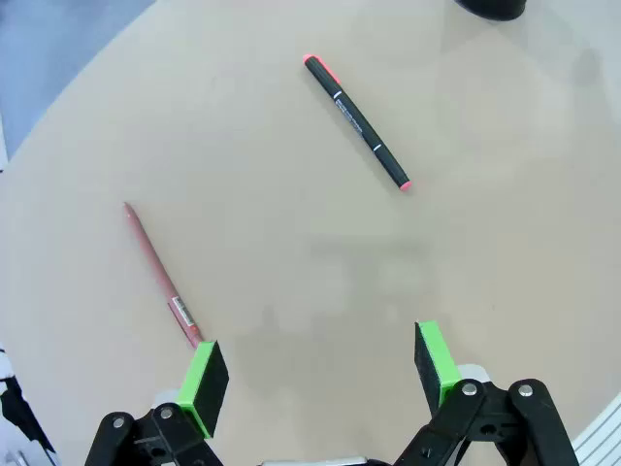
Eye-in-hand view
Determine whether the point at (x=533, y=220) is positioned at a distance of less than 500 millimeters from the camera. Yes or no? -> Yes
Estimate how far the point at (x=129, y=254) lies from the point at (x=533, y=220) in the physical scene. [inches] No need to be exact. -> Approximately 13 inches
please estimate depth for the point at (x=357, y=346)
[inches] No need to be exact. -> Approximately 10 inches
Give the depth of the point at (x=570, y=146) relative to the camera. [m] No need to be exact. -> Approximately 0.23 meters
